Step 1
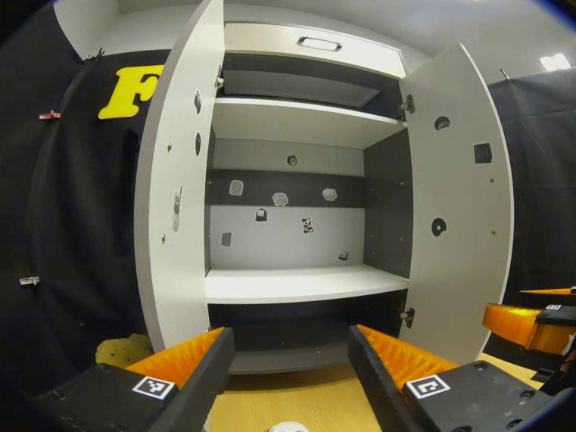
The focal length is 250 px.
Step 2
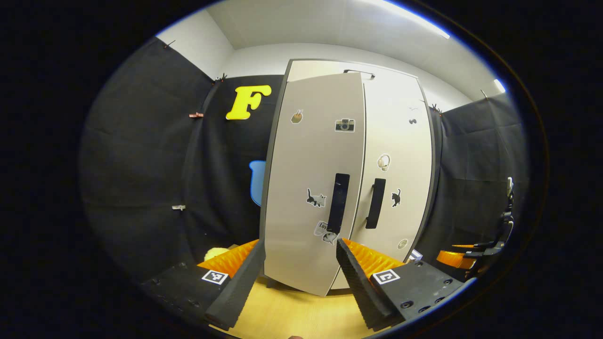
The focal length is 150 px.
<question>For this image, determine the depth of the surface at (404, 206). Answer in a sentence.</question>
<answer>The range from the camera to the surface at (404, 206) is 35.6 centimeters.</answer>
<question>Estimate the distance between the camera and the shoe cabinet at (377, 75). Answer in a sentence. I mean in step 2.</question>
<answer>The camera sees the shoe cabinet at (377, 75) at a depth of 38.1 centimeters.</answer>
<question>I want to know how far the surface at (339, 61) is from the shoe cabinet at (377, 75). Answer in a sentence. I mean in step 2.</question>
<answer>The actual distance between the surface at (339, 61) and the shoe cabinet at (377, 75) is close to 15.4 centimeters.</answer>
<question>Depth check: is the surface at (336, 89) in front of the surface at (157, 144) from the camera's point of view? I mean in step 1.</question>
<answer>No</answer>
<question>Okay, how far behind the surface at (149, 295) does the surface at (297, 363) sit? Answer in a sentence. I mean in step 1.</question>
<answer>The depth of the surface at (297, 363) minus the depth of the surface at (149, 295) comes out to 26.8 centimeters.</answer>
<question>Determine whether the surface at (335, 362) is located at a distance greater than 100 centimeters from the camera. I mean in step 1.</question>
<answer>No</answer>
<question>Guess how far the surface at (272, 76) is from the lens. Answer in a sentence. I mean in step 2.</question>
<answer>As far as I can tell, the surface at (272, 76) is 88.0 centimeters from the camera.</answer>
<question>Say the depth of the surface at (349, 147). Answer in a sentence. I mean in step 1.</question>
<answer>The distance between the camera and the surface at (349, 147) comes out to 74.4 centimeters.</answer>
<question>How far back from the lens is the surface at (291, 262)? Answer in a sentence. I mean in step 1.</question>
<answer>Looking through the camera, the surface at (291, 262) is about 71.3 centimeters away.</answer>
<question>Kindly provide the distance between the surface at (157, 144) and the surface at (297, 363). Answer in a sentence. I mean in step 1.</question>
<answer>The straight-line distance between the surface at (157, 144) and the surface at (297, 363) is 53.0 centimeters.</answer>
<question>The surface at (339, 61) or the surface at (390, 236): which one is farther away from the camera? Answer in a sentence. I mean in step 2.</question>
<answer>Of the two, the surface at (339, 61) and the surface at (390, 236), the farther is the surface at (339, 61).</answer>
